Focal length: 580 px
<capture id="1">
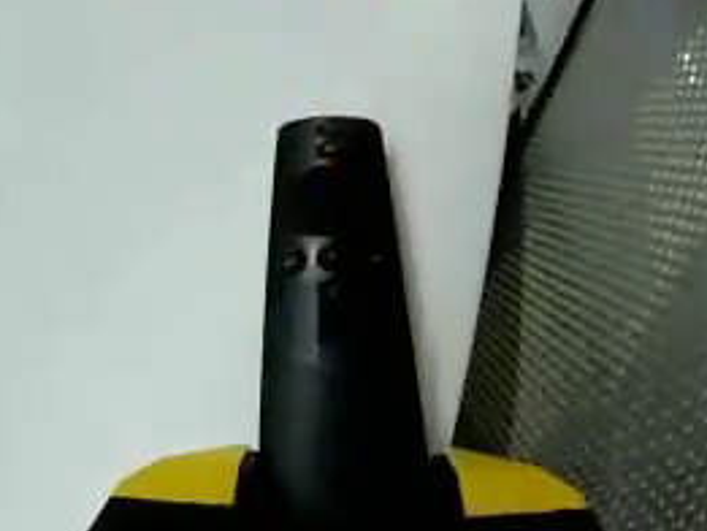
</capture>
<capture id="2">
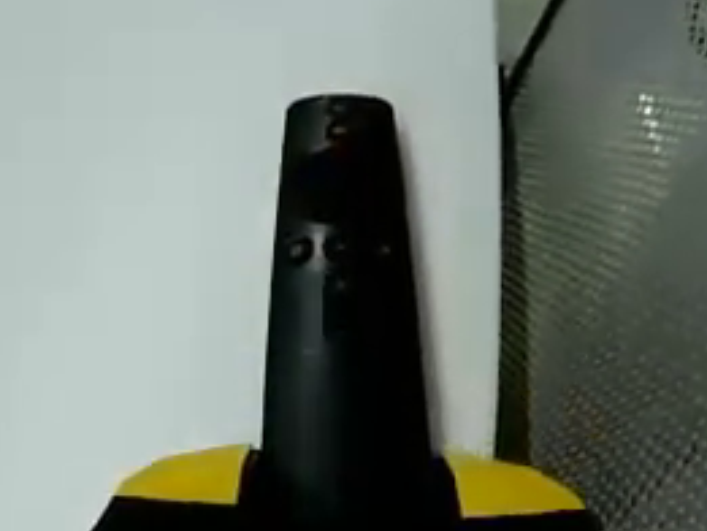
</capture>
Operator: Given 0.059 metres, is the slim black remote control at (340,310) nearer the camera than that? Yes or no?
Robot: No.
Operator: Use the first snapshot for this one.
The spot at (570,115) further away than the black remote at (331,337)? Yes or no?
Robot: Yes.
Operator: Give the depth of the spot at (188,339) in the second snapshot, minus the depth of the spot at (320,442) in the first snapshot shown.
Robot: 0.041 metres.
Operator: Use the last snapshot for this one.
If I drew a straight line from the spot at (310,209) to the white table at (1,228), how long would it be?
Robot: ~0.114 metres.
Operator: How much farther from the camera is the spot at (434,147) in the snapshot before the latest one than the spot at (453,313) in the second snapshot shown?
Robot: 0.051 metres.
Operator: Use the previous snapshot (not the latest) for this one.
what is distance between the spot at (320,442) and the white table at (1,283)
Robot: ~0.132 metres.
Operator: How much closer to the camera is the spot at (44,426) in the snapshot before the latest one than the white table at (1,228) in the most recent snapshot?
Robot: 0.031 metres.
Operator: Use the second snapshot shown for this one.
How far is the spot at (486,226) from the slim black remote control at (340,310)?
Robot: ~0.070 metres.
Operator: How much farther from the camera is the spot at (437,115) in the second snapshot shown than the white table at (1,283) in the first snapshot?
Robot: 0.038 metres.
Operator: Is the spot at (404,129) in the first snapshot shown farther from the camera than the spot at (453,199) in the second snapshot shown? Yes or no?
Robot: Yes.
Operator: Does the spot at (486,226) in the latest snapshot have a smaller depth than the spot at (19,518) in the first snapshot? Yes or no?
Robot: No.
